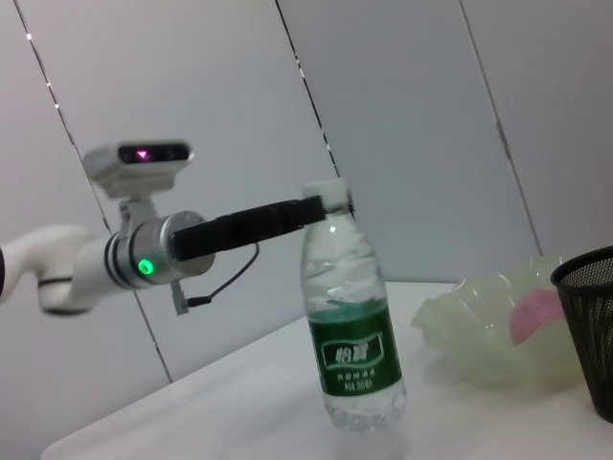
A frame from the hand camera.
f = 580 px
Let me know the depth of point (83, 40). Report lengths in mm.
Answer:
roughly 874 mm
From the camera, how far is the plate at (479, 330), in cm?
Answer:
roughly 62.4 cm
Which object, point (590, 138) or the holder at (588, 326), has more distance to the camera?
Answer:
point (590, 138)
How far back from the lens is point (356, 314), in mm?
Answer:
roughly 416 mm
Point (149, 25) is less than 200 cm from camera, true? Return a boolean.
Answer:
true
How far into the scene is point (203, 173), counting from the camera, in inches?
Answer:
roughly 37.4 in
